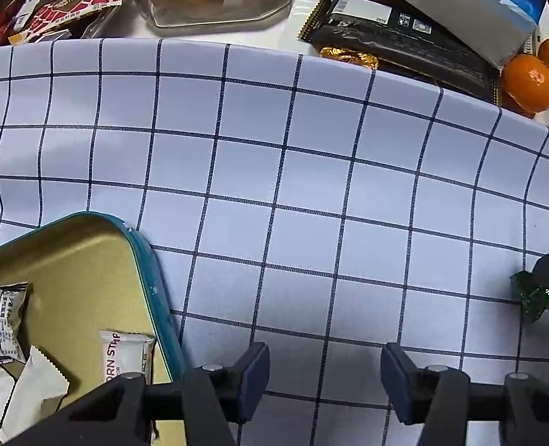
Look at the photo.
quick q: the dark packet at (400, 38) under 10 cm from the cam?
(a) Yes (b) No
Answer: (b)
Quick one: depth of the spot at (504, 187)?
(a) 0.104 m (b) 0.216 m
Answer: (b)
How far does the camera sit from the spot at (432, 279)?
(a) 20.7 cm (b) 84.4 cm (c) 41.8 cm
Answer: (a)
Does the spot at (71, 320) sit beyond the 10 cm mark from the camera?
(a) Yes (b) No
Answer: (a)
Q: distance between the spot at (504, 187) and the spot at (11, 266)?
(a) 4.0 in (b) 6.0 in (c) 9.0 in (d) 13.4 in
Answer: (d)
